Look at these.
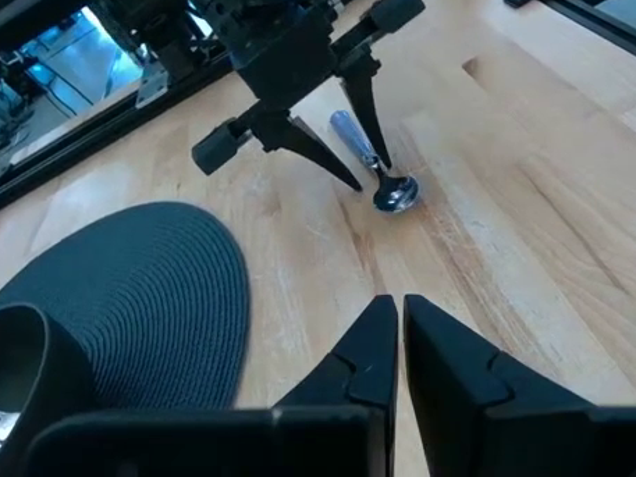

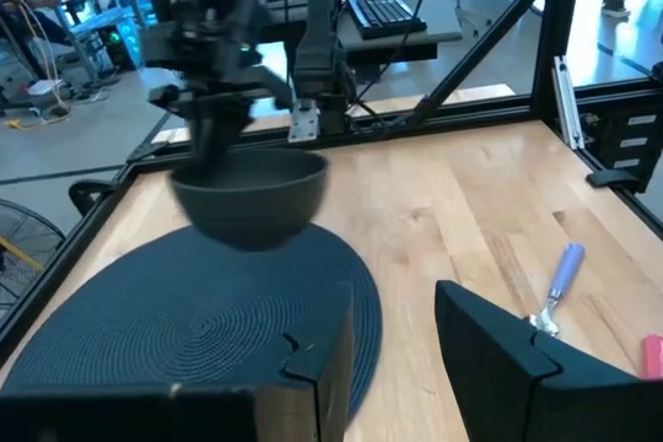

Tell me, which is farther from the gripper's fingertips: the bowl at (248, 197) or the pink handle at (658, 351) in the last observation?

The pink handle

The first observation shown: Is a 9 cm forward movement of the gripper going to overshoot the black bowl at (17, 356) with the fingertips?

No

